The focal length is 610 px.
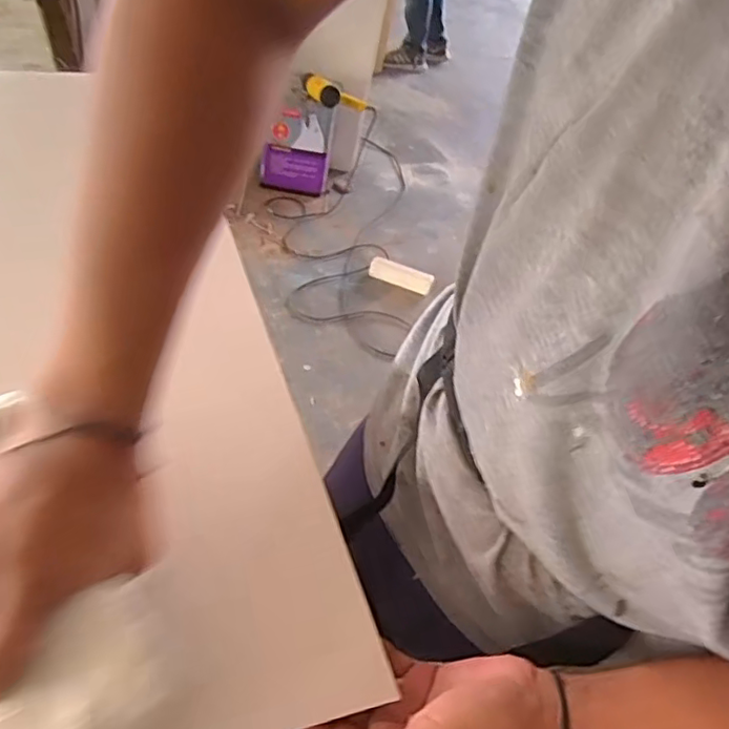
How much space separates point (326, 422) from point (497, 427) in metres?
1.287

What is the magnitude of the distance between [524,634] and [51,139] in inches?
33.18

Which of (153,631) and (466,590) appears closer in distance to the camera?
(153,631)

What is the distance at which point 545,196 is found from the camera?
209 millimetres

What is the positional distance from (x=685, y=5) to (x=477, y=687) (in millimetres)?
296

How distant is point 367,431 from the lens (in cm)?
52.6

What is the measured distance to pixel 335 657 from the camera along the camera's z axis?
0.329 metres

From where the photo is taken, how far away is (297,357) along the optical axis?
1.695 metres

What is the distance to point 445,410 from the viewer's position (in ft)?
1.282

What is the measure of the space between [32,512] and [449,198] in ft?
7.313

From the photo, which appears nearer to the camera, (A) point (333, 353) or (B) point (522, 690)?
(B) point (522, 690)

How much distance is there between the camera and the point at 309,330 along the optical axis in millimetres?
1788

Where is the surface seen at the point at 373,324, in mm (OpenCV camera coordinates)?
(21, -120, 1810)

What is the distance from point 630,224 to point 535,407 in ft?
0.284

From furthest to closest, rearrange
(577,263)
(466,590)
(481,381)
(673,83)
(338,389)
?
1. (338,389)
2. (466,590)
3. (481,381)
4. (577,263)
5. (673,83)

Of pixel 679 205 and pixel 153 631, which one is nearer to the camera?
pixel 679 205

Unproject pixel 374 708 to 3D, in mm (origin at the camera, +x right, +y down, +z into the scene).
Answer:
(4, 176, 324)

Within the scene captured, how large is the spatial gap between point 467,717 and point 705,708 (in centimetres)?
10.7

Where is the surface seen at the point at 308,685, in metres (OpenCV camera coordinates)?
(-0.030, 0.162, 0.315)

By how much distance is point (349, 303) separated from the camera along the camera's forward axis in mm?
1895

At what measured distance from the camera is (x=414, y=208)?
2.303 m

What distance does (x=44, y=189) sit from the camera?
0.903 m

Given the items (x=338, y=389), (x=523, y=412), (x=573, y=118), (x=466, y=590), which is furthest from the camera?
(x=338, y=389)
